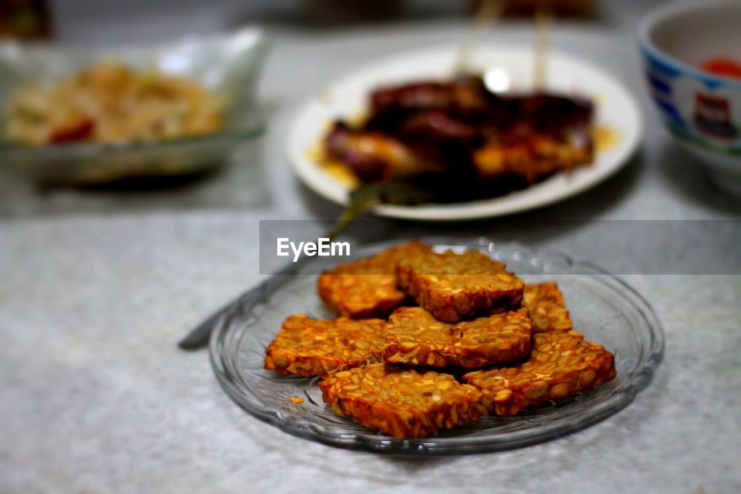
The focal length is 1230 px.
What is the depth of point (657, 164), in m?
0.749
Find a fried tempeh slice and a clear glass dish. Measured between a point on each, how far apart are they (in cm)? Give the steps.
Fried tempeh slice: pixel (404, 399), depth ≈ 50.7 cm
Clear glass dish: pixel (528, 428), depth ≈ 51.0 cm
Gap in the image plane ≈ 5.3 cm
Depth gap = 51.0 - 50.7 = 0.3 cm
Total distance = sqrt(gap in the image plane^2 + depth gap^2) = sqrt(5.3^2 + 0.3^2) = 5.3 cm
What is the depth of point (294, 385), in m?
0.545
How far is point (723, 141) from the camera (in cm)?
64.7
